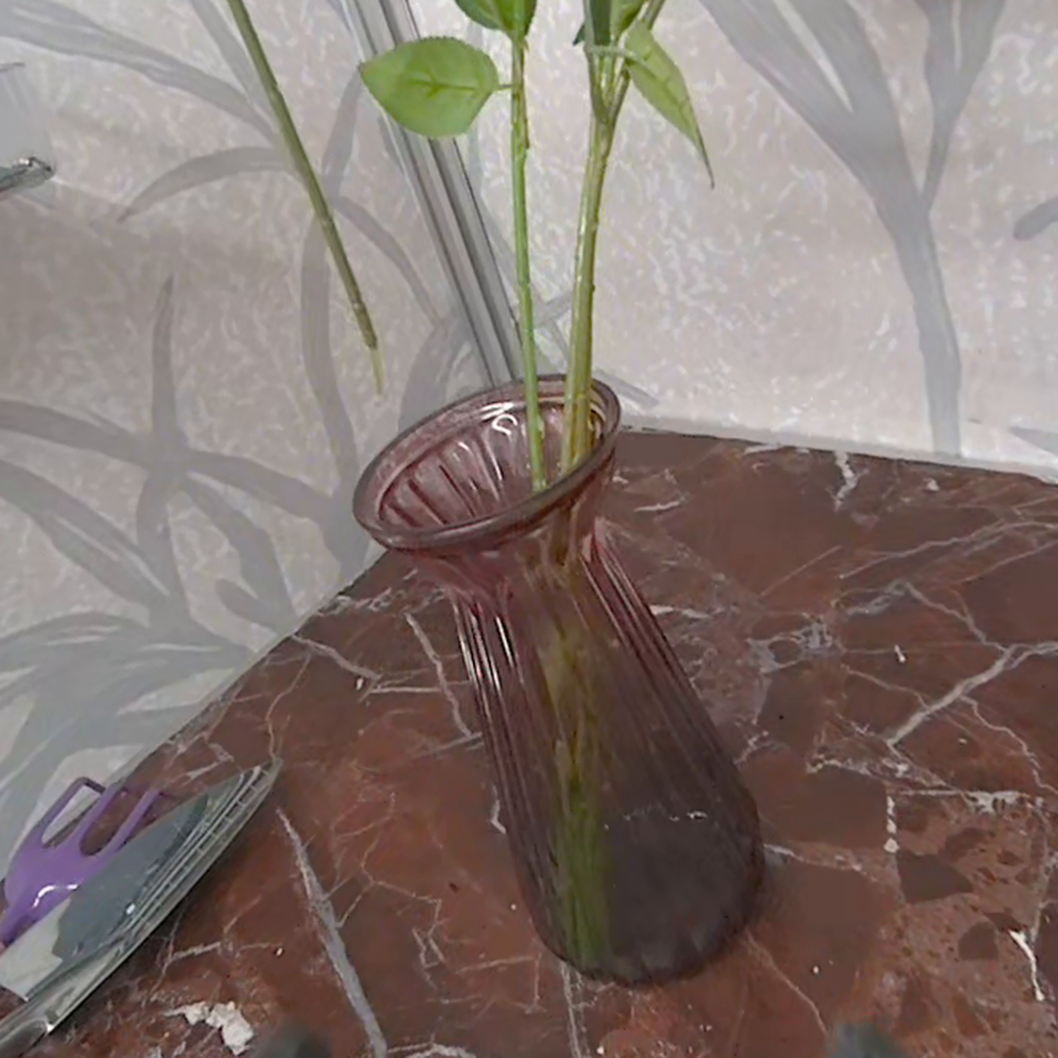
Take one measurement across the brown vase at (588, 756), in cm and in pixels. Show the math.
Physical size ≈ 22.5 cm
Edges: (467, 398), (663, 978)
Apparent size = √((663 − 467)² + (978 − 398)²) = 612 px
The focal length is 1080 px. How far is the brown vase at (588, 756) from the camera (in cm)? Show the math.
Depth = focal length × physical size / apparent size = 1080 × 22.5 / 612 = 39.7 cm
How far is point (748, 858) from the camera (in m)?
0.435
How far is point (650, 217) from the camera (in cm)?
77.4
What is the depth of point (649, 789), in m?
0.402
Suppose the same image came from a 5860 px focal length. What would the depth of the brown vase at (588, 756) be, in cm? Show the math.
Depth = focal length × physical size / apparent size = 5860 × 22.5 / 612 = 215.4 cm
